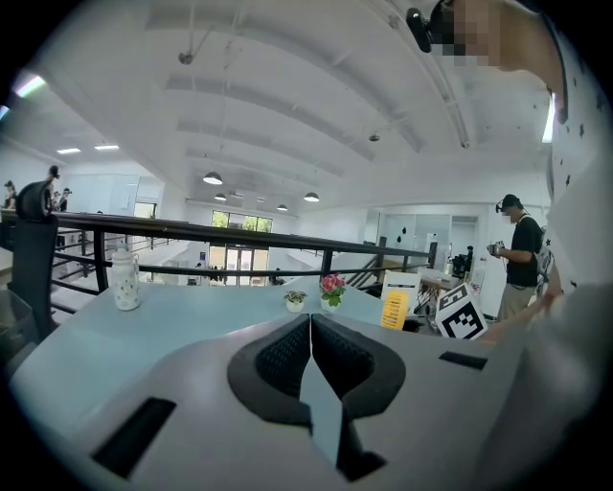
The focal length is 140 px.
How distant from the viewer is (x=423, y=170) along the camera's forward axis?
2.862 m

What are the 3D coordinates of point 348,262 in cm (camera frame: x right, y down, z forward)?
(92.6, 39.3, 324.9)

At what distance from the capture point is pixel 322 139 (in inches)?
133.58

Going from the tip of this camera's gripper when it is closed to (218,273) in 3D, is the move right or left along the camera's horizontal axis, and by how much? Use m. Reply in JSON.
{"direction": "left", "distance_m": 0.474}

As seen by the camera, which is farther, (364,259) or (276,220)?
(276,220)

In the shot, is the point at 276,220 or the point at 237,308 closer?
the point at 237,308

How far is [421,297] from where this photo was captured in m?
2.426

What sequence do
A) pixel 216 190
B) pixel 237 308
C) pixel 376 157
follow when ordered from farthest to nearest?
pixel 216 190
pixel 376 157
pixel 237 308

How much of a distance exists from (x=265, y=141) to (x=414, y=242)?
18.989ft

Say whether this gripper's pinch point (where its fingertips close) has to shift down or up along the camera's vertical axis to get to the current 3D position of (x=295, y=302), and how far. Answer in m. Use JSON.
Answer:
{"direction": "down", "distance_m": 0.143}

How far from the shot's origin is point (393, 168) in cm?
359.5

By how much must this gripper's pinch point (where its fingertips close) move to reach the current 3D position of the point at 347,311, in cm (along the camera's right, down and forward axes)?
(15.3, 21.7, 44.2)

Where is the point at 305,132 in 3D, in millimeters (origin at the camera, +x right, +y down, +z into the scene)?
(-71, -2897, 3187)

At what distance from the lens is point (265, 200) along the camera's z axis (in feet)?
20.605

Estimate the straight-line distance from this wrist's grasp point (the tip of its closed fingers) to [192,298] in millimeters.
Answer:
561

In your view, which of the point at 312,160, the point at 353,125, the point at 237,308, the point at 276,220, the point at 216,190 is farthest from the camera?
the point at 276,220

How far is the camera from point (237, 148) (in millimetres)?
3630

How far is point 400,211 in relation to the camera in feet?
15.442

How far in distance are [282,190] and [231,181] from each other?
2.220 m

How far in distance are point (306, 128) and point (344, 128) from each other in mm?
914

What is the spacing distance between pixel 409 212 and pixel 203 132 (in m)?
6.782

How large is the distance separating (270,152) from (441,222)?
5884 mm

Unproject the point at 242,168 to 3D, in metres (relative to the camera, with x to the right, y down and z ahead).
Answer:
(-2.387, -2.827, 4.703)

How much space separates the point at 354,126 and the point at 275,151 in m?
2.334

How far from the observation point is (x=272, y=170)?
4.902 metres

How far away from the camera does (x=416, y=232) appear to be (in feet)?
14.387

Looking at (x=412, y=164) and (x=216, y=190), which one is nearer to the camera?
(x=412, y=164)
